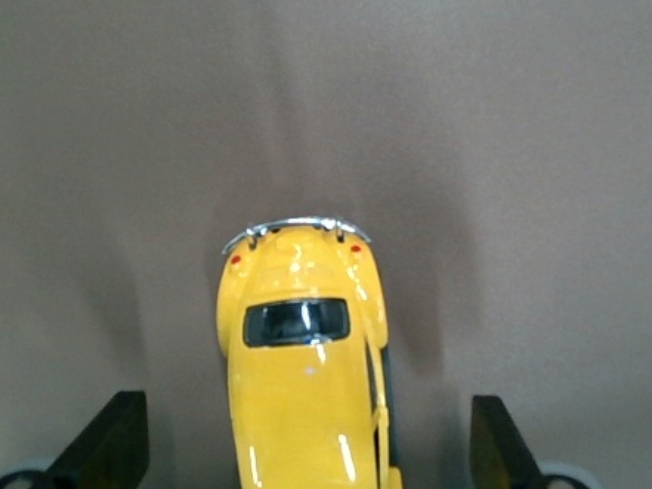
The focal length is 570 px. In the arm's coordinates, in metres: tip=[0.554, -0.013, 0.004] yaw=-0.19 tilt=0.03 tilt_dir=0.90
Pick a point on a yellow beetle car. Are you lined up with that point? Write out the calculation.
Yellow beetle car: pixel (300, 303)
Spot straight below the gripper: (314, 409)
Offset right in the picture ≈ -0.002 m
Offset up in the picture ≈ 0.036 m
Picture right, in the arm's axes = (cos(yaw), sin(yaw)) = (cos(-0.19), sin(-0.19)) = (0.982, -0.189)
Picture up, in the arm's axes = (-sin(yaw), cos(yaw)) = (0.189, 0.982)
Move = offset right * picture right + offset up * picture up = -0.002 * (0.982, -0.189) + 0.036 * (0.189, 0.982) = (0.005, 0.036) m
Goal = tip + move = (0.554, -0.013) + (0.005, 0.036) = (0.559, 0.023) m
Length of the move = sqrt(0.005^2 + 0.036^2) = 0.036 m
Lined up (within 0.02 m)? 0.036 >= 0.02, so no
